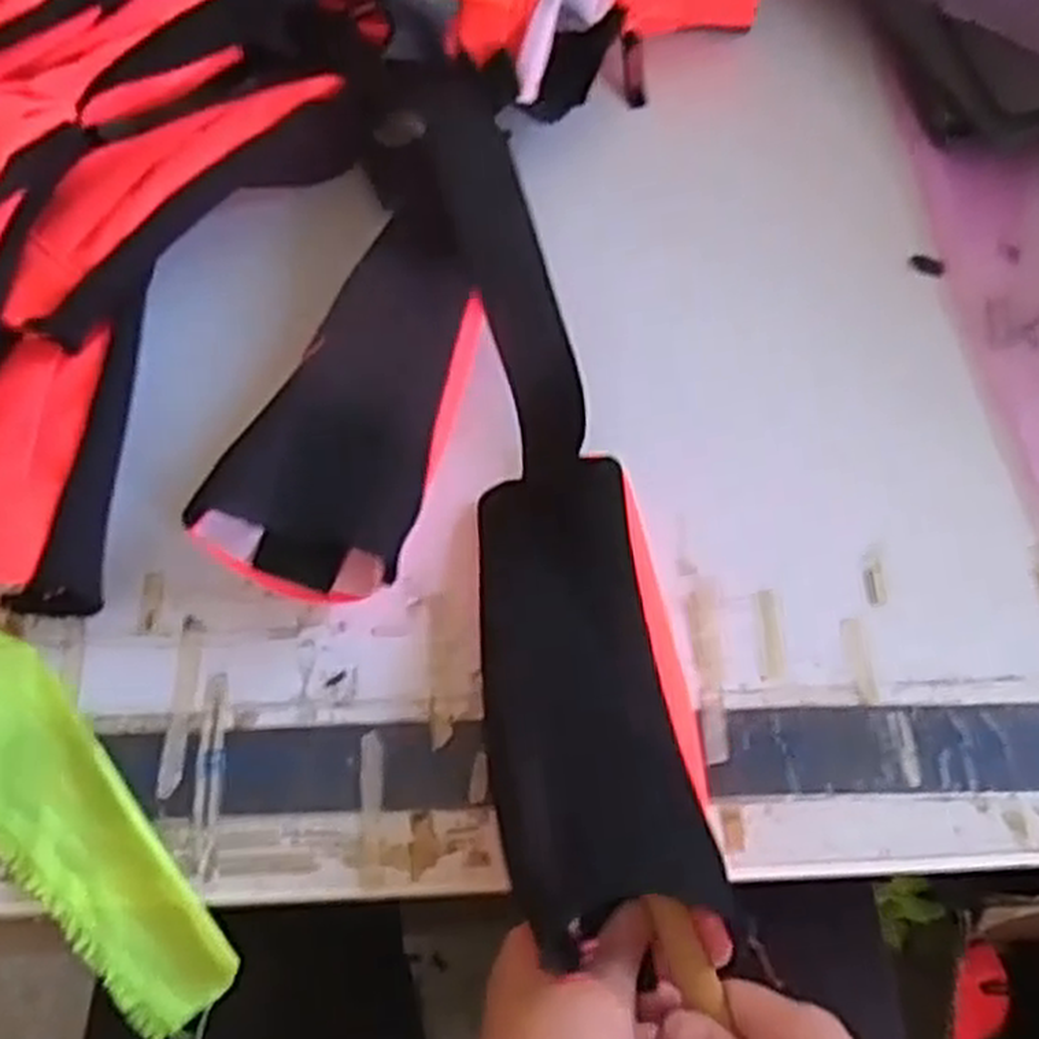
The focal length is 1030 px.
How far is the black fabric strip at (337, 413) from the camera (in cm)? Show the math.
Opposite edges: (436, 192), (192, 538)
Real span: about 20.8 cm
Span in the image = sqrt((436 - 192)^2 + (538 - 192)^2) = 423 px
Distance = focal length * real span / span in the image = 1030 * 20.8 / 423 = 50.6 cm
